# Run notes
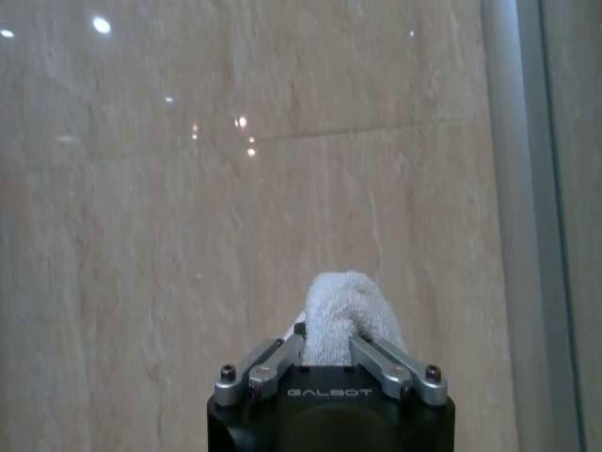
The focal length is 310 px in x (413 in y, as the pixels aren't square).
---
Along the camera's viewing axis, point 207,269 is twenty-nine centimetres out.
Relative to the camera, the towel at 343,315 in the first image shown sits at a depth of seventeen centimetres.
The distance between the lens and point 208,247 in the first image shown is thirty centimetres.
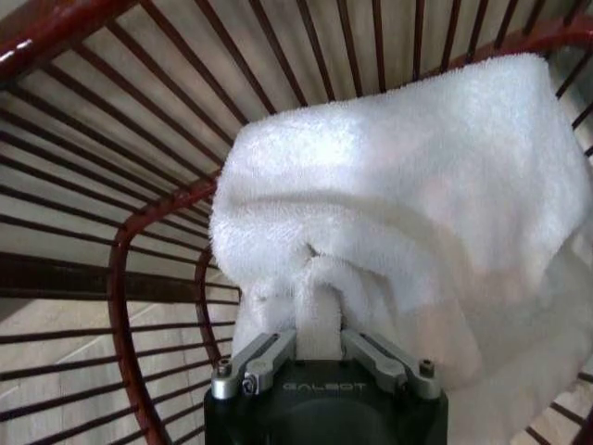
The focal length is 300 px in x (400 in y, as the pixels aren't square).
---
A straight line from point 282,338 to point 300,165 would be seven centimetres long.
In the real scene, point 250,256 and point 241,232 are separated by one centimetre, point to point.
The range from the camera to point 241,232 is seventeen centimetres.
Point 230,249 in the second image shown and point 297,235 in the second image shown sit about four centimetres from each other.
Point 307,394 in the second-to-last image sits thirteen centimetres from the camera.
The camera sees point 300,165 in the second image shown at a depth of seventeen centimetres.
